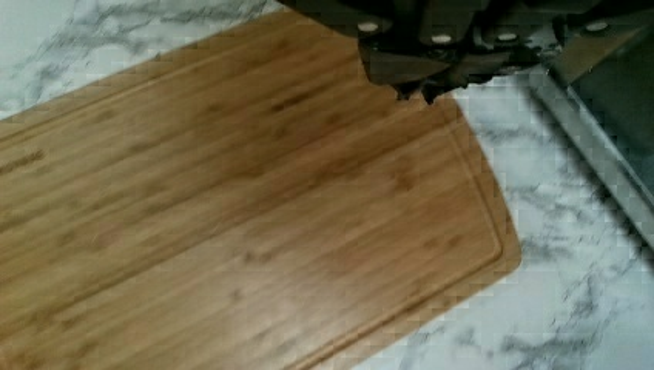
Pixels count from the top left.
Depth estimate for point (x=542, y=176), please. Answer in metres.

Roughly 0.437 m from the viewpoint.

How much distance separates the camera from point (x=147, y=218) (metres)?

Looks like 0.375 m.

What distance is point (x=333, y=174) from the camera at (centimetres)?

It's 39.8 cm away.

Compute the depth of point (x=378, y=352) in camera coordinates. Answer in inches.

It's roughly 14.9 in from the lens.

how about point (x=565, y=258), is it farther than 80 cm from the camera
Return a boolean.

False

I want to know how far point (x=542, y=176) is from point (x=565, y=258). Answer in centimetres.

Estimated: 7.5 cm.

